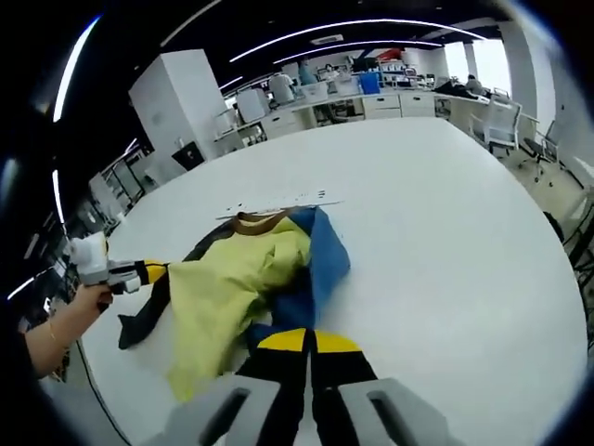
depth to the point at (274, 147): 29.4 in
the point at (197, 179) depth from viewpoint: 31.9 in
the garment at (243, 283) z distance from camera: 7.6 in
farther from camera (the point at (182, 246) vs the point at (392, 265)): the point at (182, 246)
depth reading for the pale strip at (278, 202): 15.8 in
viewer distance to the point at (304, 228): 11.6 in
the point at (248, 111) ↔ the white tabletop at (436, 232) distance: 92.6 in
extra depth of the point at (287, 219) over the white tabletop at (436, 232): 3.0 in
